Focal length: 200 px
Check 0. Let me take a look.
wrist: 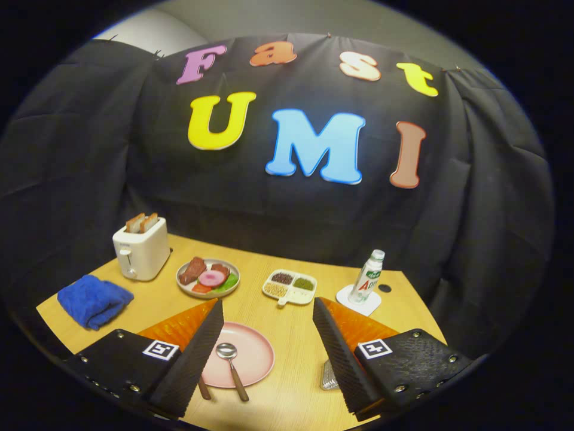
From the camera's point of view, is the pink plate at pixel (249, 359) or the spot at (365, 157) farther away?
the spot at (365, 157)
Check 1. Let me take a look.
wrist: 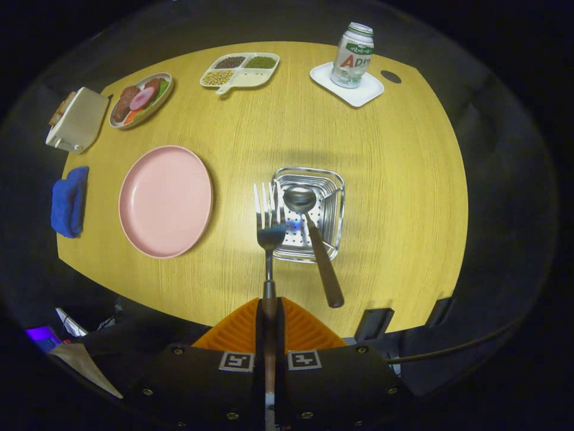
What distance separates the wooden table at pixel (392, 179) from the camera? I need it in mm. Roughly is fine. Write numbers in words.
two hundred seventy-nine millimetres
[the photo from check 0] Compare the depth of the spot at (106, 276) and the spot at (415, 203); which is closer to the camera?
the spot at (106, 276)
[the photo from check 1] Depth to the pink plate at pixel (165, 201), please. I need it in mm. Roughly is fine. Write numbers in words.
two hundred ninety-five millimetres
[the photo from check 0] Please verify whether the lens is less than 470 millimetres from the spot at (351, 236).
no
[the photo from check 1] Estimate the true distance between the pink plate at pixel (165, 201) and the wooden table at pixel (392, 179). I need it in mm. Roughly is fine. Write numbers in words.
three hundred eighty-four millimetres
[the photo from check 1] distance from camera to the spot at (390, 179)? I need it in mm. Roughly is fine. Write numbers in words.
two hundred eighty millimetres
